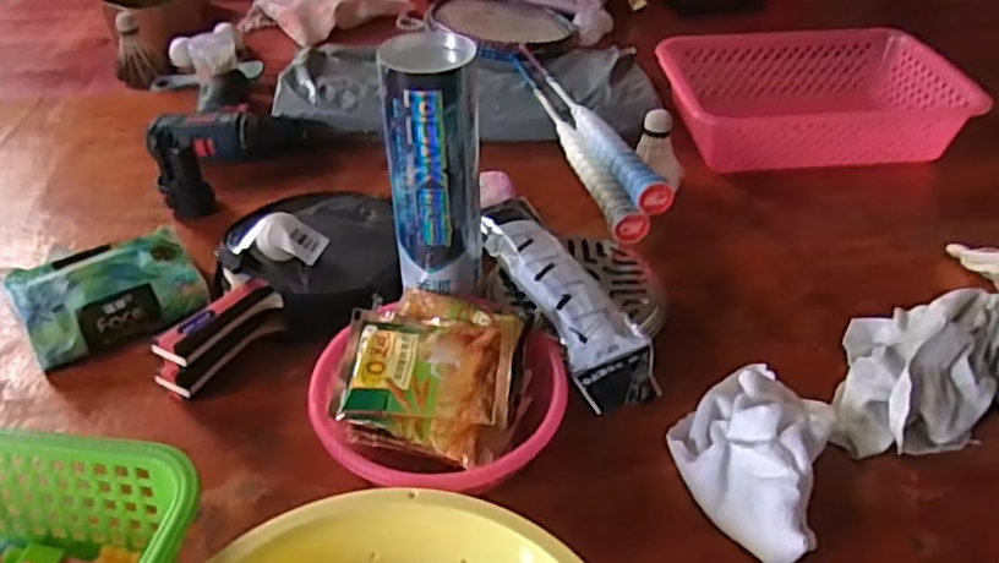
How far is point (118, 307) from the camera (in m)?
0.585
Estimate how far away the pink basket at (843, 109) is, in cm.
86.2
